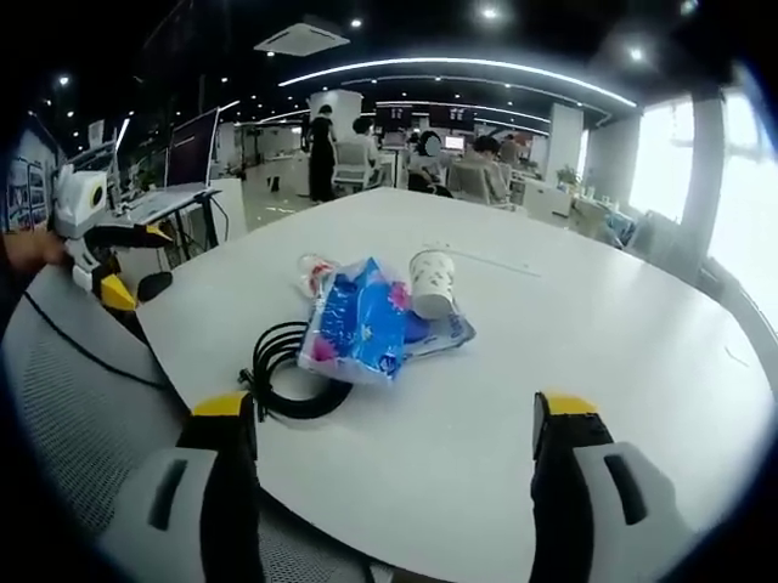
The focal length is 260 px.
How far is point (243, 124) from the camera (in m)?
4.338
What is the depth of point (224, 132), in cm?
410.1
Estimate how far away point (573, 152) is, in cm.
378.3
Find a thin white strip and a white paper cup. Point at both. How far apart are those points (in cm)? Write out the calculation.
Thin white strip: at (536, 118), depth ≈ 394.9 cm
White paper cup: at (430, 266), depth ≈ 35.3 cm
Offset across the image ≈ 464.5 cm
Depth offset = 394.9 − 35.3 = 359.6 cm
Total distance = √(offset across the image² + depth offset²) = √(464.5² + 359.6²) = 587.4 cm
